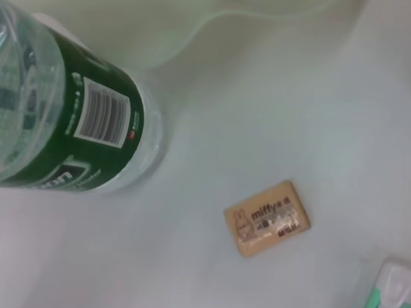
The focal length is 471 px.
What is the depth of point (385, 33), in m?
0.211
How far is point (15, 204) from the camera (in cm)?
23.7
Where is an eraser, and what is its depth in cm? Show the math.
Position in the image: (268, 218)
Opposite edges: (233, 236), (301, 202)
Apparent span = √((301 - 233)² + (236 - 202)²) = 76 px
Physical span ≈ 3.2 cm
Distance = focal length × physical span / apparent span = 471 × 3.2 / 76 = 19.8 cm
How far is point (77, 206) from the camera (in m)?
0.229
